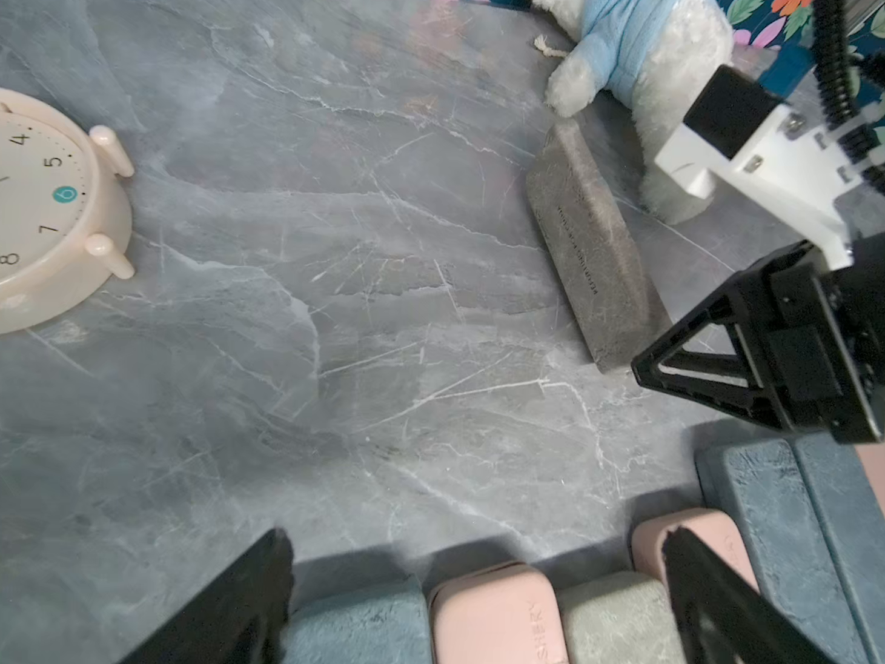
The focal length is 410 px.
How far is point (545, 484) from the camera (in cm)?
26.7
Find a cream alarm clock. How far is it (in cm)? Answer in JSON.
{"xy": [27, 206], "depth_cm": 21.2}
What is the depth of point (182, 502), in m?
0.211
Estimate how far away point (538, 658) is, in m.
0.204
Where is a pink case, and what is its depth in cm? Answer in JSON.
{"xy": [495, 617], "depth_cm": 20.6}
